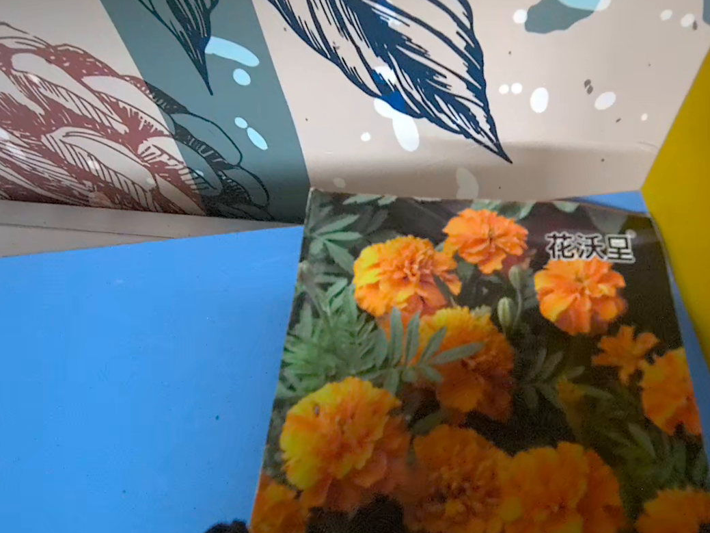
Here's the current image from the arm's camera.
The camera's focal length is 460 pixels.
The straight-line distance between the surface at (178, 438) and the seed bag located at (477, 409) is 8 cm.
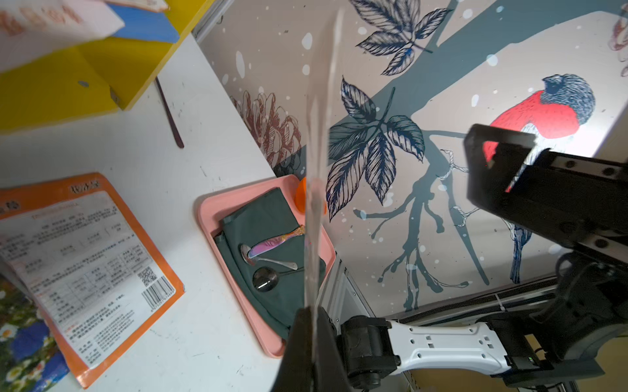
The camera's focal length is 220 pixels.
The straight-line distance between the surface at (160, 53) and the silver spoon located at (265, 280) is 35 cm.
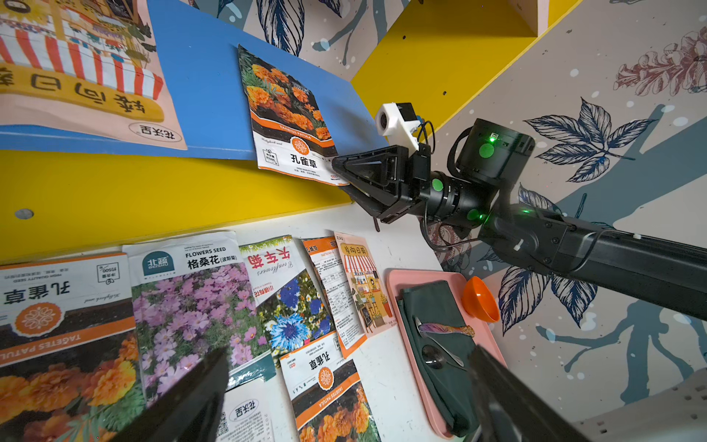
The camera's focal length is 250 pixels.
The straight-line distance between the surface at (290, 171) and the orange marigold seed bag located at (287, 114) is 9 cm.
